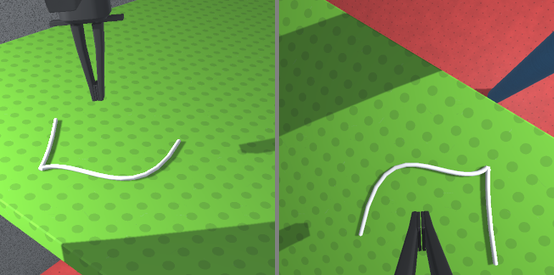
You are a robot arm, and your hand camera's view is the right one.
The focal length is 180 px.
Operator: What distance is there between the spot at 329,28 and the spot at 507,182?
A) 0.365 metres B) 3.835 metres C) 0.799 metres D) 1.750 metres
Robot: A)
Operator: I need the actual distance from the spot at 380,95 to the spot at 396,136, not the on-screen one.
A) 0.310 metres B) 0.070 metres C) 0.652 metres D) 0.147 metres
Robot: B)
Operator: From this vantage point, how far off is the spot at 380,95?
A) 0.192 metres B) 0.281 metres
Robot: B)
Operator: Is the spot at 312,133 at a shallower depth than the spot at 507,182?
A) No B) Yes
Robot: A)
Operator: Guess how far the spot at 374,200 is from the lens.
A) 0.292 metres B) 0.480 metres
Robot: A)
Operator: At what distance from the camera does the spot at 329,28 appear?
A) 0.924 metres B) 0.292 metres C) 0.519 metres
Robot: B)
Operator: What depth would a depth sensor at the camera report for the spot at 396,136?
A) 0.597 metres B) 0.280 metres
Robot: B)
